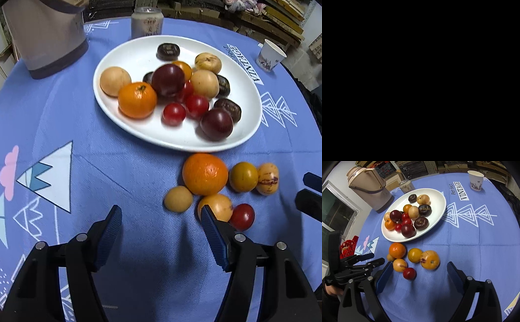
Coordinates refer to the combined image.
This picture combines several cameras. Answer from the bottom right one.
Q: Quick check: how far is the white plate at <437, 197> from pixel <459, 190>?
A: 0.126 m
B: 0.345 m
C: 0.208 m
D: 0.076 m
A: A
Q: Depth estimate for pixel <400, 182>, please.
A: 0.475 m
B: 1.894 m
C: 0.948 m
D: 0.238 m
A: C
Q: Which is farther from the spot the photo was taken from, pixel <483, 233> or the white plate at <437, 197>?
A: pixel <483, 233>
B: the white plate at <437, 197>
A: B
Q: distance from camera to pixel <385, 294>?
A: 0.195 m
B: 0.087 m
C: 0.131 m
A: A
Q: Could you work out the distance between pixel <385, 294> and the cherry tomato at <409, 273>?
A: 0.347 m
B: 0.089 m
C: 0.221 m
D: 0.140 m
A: D
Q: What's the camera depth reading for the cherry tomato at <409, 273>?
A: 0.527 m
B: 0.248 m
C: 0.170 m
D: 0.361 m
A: C
